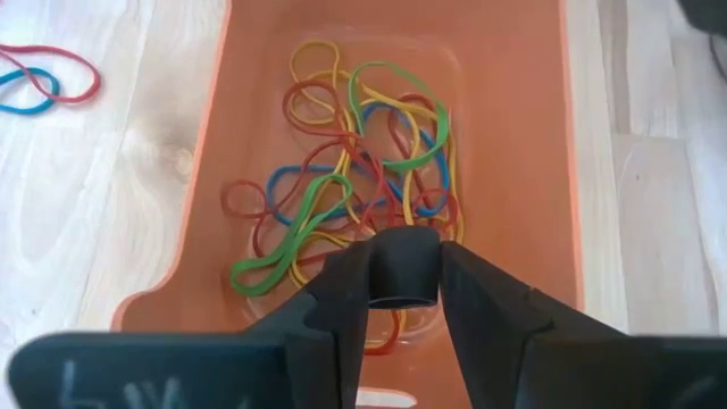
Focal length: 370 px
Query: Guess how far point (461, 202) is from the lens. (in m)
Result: 0.203m
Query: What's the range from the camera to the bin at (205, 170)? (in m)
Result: 0.153m
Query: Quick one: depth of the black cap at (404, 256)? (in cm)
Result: 9.9cm
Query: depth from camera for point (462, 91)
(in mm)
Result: 220mm
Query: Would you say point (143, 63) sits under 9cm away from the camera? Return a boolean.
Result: false
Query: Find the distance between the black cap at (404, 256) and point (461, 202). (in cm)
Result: 11.3cm
